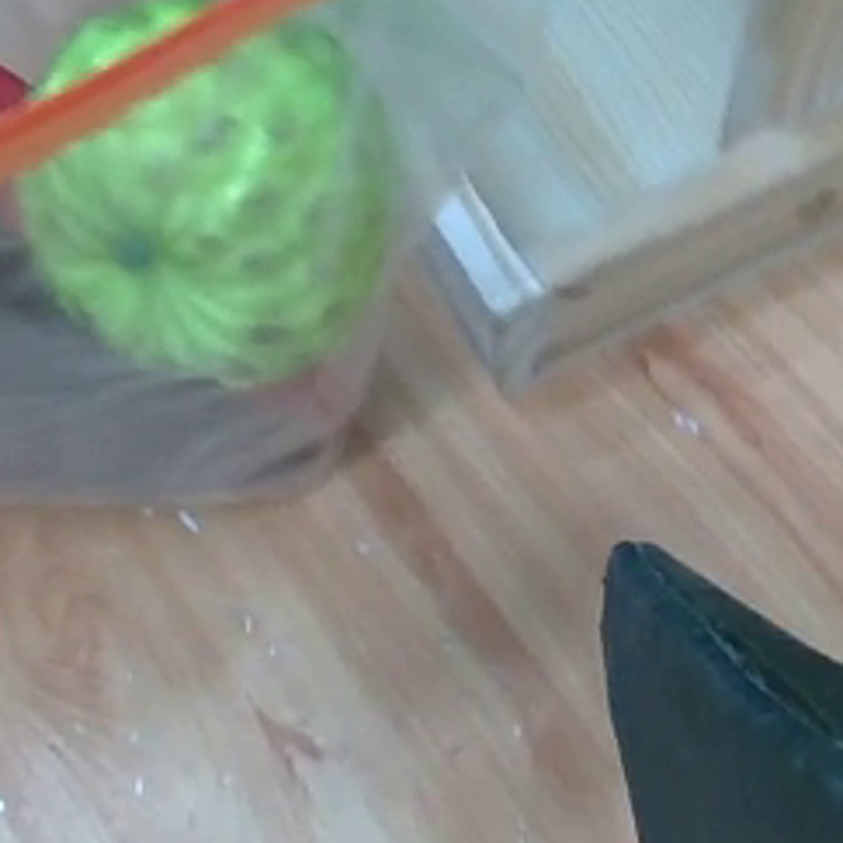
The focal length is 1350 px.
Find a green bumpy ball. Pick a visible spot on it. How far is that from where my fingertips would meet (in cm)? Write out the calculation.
Where the fingertips would meet: at (261, 575), depth ≈ 14.9 cm
Green bumpy ball: at (216, 230), depth ≈ 23.9 cm
Forward = object depth - fingertip depth = 23.9 - 14.9 = 9.0 cm
Right of the fingertips ≈ -1.2 cm
Down from the fingertips ≈ -4.9 cm
Total distance = √(forward² + right² + down²) = √(9.0² + (-1.2)² + (-4.9)²) = 10.3 cm
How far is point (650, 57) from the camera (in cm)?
45.7
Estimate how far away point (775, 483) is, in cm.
39.3
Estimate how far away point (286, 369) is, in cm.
26.6
